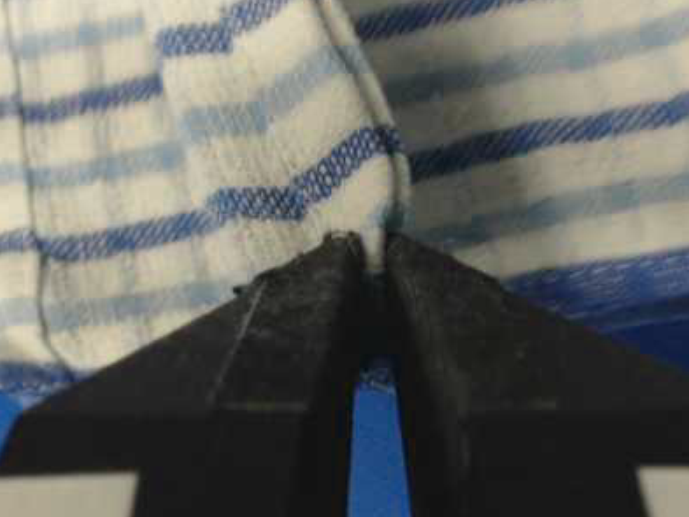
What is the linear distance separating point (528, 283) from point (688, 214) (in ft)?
0.096

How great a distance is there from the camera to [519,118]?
0.651 ft

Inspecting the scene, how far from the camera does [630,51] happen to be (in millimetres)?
198

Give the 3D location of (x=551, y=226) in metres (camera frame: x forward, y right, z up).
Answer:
(0.196, 0.035, 0.005)

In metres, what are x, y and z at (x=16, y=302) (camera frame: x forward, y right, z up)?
(0.199, -0.057, -0.008)

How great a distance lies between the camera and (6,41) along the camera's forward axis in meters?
0.213

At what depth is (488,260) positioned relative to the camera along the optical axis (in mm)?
196

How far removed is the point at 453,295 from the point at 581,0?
0.330ft

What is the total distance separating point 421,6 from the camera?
0.677ft

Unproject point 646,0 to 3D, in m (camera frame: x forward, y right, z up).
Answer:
(0.199, 0.053, 0.045)

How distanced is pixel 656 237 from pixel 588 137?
0.021 metres

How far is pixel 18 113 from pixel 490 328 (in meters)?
0.130

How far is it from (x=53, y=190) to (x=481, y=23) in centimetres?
8.2

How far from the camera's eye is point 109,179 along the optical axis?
0.200 meters

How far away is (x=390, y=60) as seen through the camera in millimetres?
205

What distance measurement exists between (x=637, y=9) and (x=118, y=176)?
96mm

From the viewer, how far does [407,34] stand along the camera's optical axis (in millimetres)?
205

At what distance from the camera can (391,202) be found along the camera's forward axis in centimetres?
16.9
